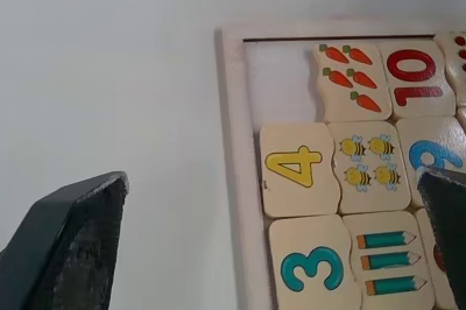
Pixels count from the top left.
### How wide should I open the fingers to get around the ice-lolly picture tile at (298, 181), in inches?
around 1.0 in

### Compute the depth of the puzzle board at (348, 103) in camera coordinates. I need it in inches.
around 7.2 in

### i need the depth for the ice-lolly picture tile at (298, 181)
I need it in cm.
around 17.0 cm

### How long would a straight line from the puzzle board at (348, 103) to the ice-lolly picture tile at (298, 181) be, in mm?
around 39 mm

